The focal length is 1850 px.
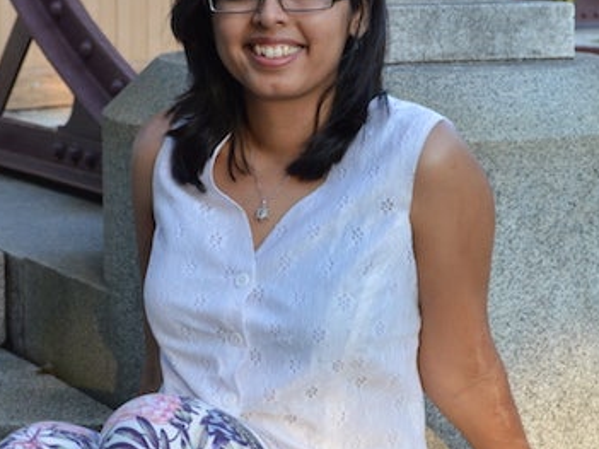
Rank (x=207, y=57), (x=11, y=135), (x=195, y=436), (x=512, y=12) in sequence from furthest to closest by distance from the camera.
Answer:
(x=11, y=135)
(x=512, y=12)
(x=207, y=57)
(x=195, y=436)

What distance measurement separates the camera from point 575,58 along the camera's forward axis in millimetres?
3207

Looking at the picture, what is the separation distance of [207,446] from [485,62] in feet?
3.64

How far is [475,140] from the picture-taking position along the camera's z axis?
2883 millimetres

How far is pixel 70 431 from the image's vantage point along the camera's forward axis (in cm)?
243

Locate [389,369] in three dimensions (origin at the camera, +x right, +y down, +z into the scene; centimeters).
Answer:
(12, 20, 255)

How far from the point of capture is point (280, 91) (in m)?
2.56

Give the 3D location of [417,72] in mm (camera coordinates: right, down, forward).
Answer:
(190, -245, 3011)

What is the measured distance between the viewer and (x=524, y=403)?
9.87 ft

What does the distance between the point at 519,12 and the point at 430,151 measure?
0.73 m

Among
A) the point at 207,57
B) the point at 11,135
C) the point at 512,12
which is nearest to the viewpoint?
the point at 207,57

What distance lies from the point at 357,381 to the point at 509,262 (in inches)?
19.6

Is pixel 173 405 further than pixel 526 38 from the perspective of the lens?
No

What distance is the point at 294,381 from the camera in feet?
8.26

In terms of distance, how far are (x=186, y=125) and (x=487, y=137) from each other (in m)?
0.48

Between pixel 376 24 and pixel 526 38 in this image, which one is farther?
pixel 526 38

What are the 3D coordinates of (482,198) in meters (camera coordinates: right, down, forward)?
(0.25, -0.03, 2.54)

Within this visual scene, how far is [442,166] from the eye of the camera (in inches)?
99.2

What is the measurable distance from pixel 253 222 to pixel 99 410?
968mm

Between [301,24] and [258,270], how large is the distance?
344mm

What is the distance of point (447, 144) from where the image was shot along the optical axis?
2.53 meters

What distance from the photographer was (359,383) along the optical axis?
254cm
